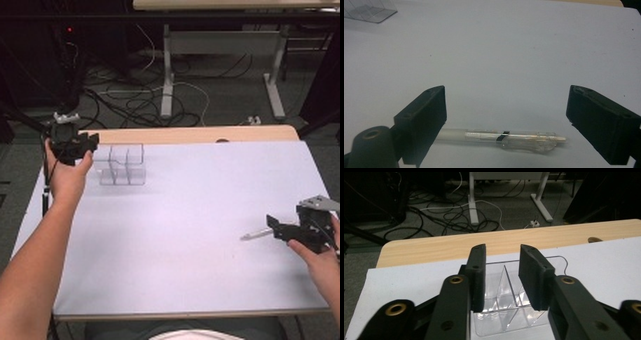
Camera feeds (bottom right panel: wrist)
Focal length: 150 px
* **farthest of the spot at pixel (614, 212) and the spot at pixel (595, 332):** The spot at pixel (614, 212)
* **farthest of the spot at pixel (458, 301) and the spot at pixel (620, 245):** The spot at pixel (620, 245)
* **the spot at pixel (452, 212) distance from lens:** 1481 millimeters
* **3D dist the spot at pixel (620, 245) to the spot at pixel (595, 332):** 456 millimeters
* **the spot at pixel (427, 206) z-depth:** 1506 millimeters
* **the spot at pixel (415, 194) z-depth:** 1621 millimeters
* **d(the spot at pixel (415, 194), the spot at pixel (427, 206)):** 276 millimeters
